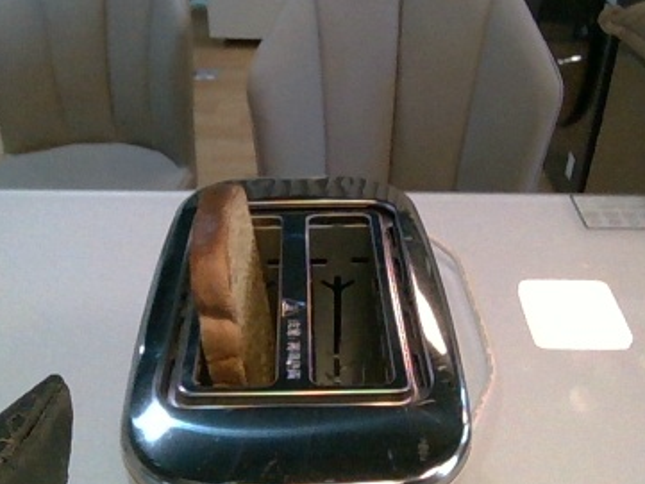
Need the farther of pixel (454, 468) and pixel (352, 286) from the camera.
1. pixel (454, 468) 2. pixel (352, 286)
2. pixel (352, 286)

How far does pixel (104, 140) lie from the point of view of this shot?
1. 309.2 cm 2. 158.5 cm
2. 158.5 cm

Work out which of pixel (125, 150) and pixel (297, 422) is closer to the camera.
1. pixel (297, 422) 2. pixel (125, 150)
1. pixel (297, 422)

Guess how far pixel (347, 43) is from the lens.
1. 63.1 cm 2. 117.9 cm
2. 117.9 cm

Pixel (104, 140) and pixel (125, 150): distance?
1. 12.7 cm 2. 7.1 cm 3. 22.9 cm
2. 7.1 cm

